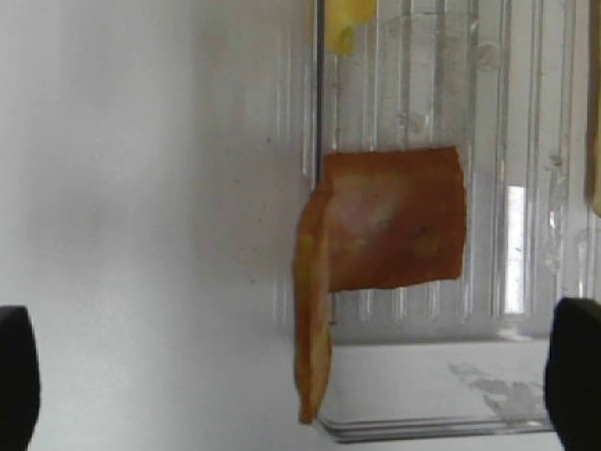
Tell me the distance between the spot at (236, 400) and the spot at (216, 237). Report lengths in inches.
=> Approximately 2.0 inches.
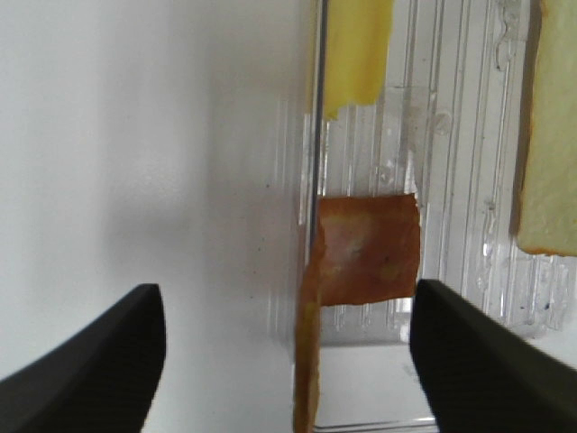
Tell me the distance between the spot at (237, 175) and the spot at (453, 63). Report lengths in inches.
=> Approximately 3.9 inches.
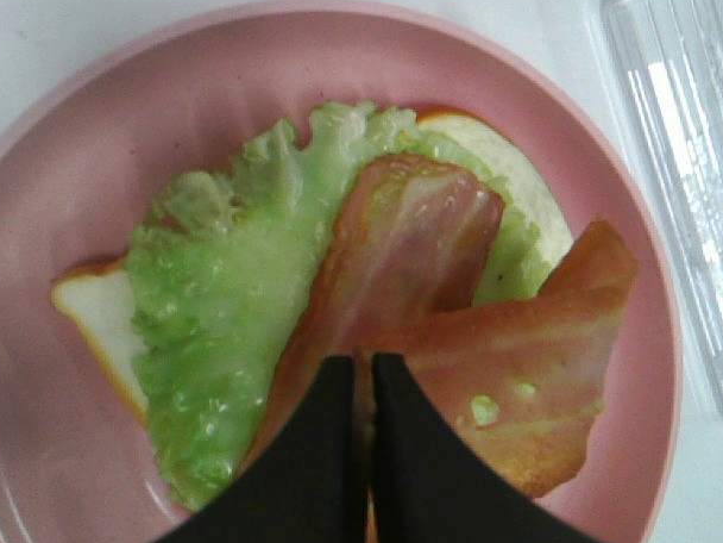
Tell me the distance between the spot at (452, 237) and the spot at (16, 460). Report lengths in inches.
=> Approximately 4.7 inches.
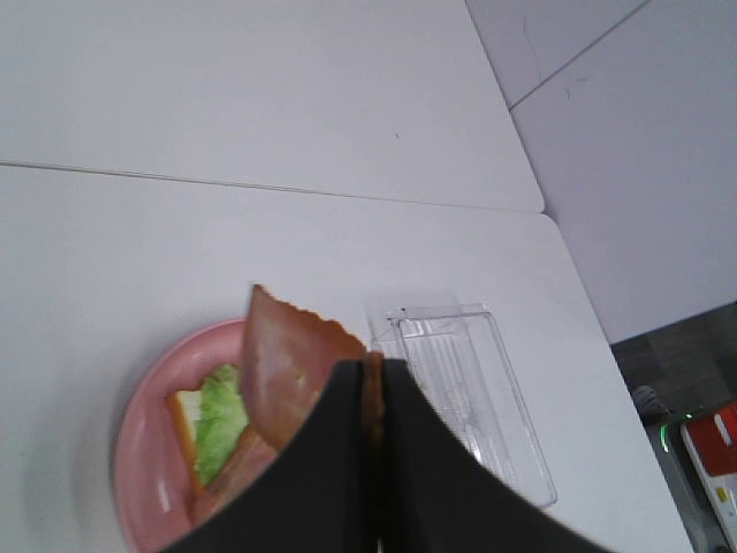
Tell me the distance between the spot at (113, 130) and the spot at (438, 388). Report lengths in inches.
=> Approximately 15.0 inches.
